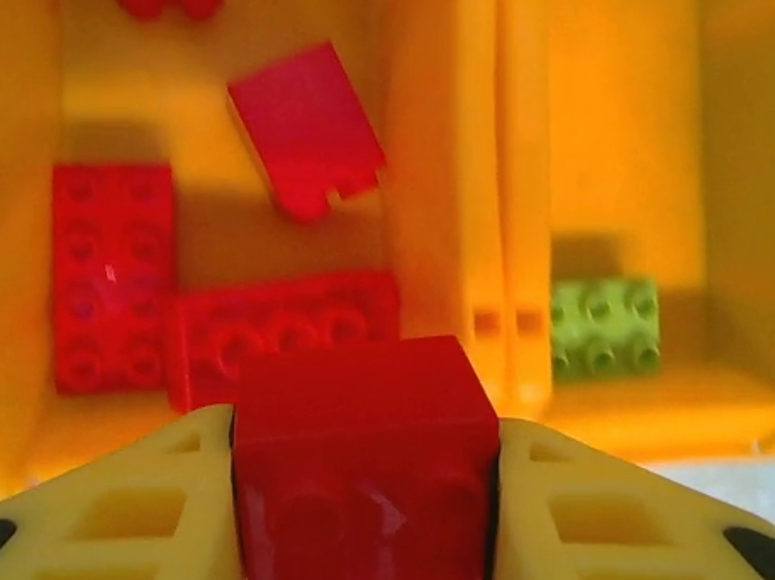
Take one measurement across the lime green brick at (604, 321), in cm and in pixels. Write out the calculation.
True span ≈ 3.0 cm
Opposite edges: (603, 280), (607, 377)
Span in pixels = √((607 - 603)² + (377 - 280)²) = 97 px
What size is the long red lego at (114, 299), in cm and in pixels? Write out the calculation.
True span ≈ 6.2 cm
Opposite edges: (114, 165), (114, 389)
Span in pixels = 389 - 165 = 224 px
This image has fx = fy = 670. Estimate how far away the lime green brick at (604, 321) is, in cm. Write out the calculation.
Depth = focal length × true span / span in pixels = 670 × 3.0 / 97 = 20.7 cm
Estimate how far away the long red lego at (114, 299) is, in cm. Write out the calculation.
Depth = focal length × true span / span in pixels = 670 × 6.2 / 224 = 18.5 cm
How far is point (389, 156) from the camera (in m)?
0.21
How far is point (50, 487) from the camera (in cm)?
7.0
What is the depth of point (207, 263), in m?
0.21
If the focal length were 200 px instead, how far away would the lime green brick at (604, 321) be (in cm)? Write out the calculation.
Depth = focal length × true span / span in pixels = 200 × 3.0 / 97 = 6.2 cm
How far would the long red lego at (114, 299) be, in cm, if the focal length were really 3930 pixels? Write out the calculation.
Depth = focal length × true span / span in pixels = 3930 × 6.2 / 224 = 108.8 cm
